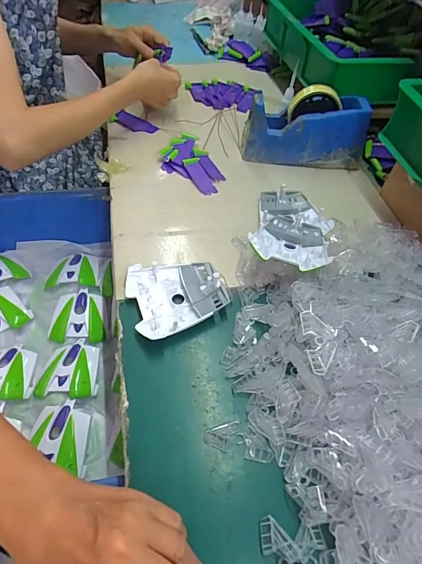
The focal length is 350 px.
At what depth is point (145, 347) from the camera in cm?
39.4

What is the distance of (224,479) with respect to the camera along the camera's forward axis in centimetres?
31.9

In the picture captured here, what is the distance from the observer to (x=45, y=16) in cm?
55.4

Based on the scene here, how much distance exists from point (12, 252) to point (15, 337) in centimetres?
19.1

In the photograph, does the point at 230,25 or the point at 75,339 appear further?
the point at 230,25

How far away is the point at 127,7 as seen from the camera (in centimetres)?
102.5

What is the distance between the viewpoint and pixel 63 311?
60.7 cm

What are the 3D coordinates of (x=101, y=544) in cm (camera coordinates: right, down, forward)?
(-6.8, 16.1, 21.5)

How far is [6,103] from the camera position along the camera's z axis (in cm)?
47.3

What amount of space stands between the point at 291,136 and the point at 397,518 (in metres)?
0.51

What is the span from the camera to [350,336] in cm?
37.1

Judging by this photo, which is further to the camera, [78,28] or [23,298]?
[78,28]

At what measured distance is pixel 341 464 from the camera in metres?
0.29

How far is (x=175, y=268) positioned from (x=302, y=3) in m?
0.72

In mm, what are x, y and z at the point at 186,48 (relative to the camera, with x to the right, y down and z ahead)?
(-60, -584, 875)

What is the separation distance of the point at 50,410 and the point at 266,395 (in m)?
0.33

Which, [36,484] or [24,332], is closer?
[36,484]

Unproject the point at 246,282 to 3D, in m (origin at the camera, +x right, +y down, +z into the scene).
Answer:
(0.046, 0.000, 0.453)

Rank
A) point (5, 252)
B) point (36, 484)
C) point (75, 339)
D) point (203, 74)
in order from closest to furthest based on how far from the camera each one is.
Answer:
point (36, 484) < point (75, 339) < point (5, 252) < point (203, 74)

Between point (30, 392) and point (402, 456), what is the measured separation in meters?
0.49

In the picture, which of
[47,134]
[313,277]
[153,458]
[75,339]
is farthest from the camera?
[75,339]

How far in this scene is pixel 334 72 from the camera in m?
0.57

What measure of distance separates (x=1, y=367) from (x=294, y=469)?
1.465ft
